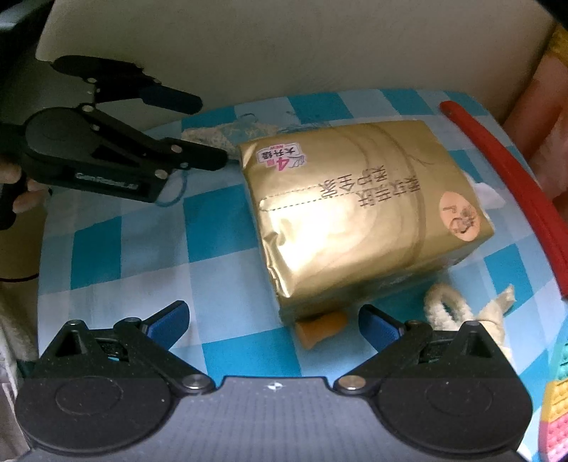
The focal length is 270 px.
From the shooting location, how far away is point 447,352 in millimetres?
67

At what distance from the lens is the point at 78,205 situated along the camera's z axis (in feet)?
0.63

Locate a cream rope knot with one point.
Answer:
[458, 309]

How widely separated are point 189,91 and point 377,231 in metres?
0.21

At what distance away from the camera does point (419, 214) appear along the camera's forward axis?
4.46 inches

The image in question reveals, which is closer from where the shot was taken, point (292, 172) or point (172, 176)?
point (292, 172)

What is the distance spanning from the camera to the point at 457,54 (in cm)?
20.2

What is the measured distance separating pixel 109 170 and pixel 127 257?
90 millimetres

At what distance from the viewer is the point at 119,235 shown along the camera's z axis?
17.9 cm

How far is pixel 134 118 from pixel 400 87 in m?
0.30

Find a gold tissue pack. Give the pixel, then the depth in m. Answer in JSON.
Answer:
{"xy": [354, 209], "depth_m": 0.115}

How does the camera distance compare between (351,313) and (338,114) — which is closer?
(351,313)

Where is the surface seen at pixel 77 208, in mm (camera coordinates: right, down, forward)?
(-183, -32, 192)

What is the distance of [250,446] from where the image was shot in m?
0.04

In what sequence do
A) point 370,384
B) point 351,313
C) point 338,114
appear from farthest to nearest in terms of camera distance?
point 338,114 > point 351,313 > point 370,384

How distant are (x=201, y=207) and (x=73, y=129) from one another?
0.359 ft

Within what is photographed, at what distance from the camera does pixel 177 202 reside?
19.0 centimetres

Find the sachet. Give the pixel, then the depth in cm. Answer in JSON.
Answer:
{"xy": [213, 137], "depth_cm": 18.7}

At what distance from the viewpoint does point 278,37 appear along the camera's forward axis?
0.595 ft

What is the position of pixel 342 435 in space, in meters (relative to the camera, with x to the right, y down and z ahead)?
(0.014, 0.040, 0.043)
